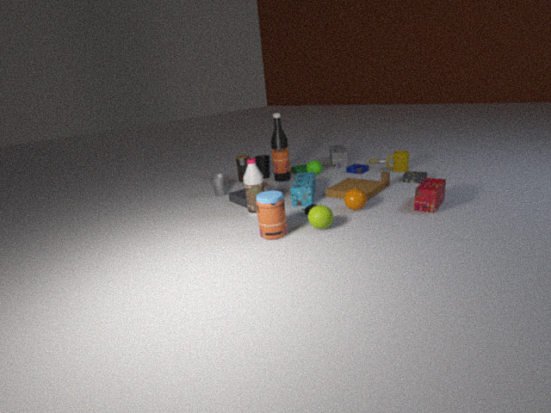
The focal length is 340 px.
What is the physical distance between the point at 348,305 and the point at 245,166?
1016 millimetres

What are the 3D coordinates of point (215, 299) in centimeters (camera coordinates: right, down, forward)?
(-13.1, 20.4, 74.9)

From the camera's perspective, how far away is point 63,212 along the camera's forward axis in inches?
57.32

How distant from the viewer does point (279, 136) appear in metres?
1.506

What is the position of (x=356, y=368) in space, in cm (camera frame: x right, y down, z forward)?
(12.8, 25.5, 53.9)

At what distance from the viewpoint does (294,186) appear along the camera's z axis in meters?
1.247

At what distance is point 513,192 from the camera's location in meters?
1.174

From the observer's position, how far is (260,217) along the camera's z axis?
989 mm

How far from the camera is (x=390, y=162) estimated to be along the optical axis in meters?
1.667

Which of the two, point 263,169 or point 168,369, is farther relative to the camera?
point 263,169

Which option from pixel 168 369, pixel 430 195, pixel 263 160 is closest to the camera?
pixel 168 369

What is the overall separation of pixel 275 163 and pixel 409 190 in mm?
580

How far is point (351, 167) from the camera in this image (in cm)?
158.2

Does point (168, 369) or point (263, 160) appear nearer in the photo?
point (168, 369)

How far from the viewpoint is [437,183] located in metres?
1.107

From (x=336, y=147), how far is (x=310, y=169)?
298mm

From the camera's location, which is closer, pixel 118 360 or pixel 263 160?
pixel 118 360

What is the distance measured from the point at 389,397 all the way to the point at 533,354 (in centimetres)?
24.5

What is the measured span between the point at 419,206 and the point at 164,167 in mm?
1557

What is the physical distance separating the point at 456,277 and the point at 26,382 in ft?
2.759

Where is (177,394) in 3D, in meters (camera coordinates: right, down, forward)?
(-0.150, 0.288, 0.525)

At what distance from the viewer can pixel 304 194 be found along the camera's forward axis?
1.223 m

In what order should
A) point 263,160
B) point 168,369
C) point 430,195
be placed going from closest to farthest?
point 168,369
point 430,195
point 263,160
